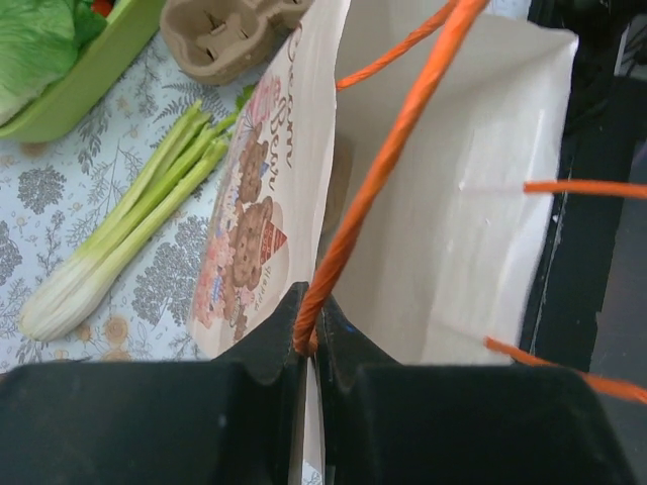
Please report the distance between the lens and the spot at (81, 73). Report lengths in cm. 39.8 centimeters
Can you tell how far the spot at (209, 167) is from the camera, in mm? 426 millimeters
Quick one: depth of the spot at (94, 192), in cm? 45.7 centimeters
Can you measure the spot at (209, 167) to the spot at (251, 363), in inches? 14.9 inches
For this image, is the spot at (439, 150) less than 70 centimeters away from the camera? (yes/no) yes
